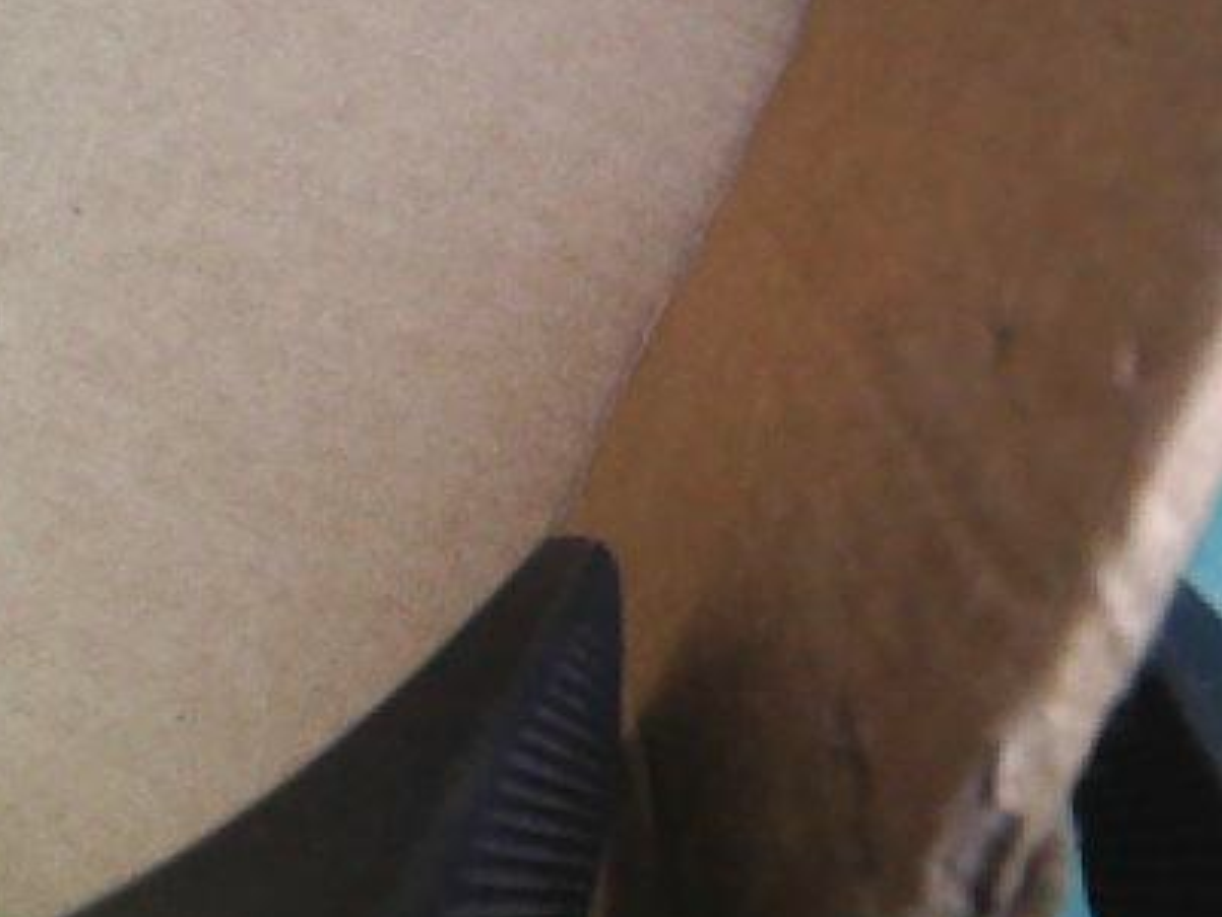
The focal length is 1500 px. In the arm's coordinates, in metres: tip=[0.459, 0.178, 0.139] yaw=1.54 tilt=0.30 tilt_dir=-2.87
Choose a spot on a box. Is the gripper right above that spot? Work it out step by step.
Box: at (751, 89)
Spot straight below the gripper: (848, 651)
Error right in the image ≈ -0.016 m
Error up in the image ≈ 0.047 m
Image right, in the arm's axes = (cos(yaw), sin(yaw)) = (cos(1.54), sin(1.54)) = (0.031, 1.000)
Image up, in the arm's axes = (-sin(yaw), cos(yaw)) = (-1.000, 0.031)
Move = error right * image right + error up * image up = -0.016 * (0.031, 1.000) + 0.047 * (-1.000, 0.031) = (-0.047, -0.015) m
New position = tip + move = (0.459, 0.178) + (-0.047, -0.015) = (0.412, 0.163) m
Length of the move = sqrt((-0.047)^2 + (-0.015)^2) = 0.049 m
Lined up (within 0.02 m)? 0.049 >= 0.02, so no
